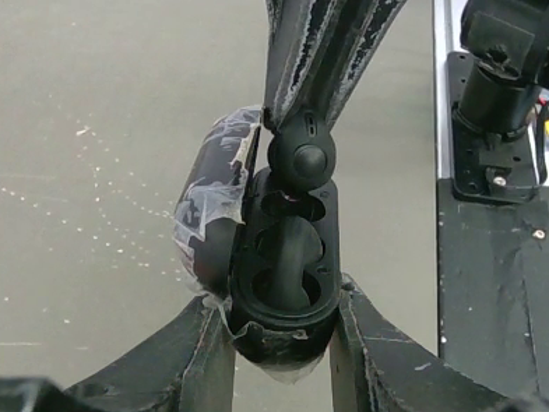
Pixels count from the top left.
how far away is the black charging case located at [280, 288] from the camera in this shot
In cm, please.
It's 11.3 cm away.
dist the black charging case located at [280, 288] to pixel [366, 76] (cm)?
Close to 47.1 cm.
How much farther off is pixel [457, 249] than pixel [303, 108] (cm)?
28.1 cm, approximately.
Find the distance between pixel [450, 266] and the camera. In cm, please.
About 40.6 cm from the camera.
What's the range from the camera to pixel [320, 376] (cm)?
35.0 cm or so.
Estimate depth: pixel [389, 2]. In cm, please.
Its depth is about 11.9 cm.
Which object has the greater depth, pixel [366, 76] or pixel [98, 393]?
I'd go with pixel [366, 76].
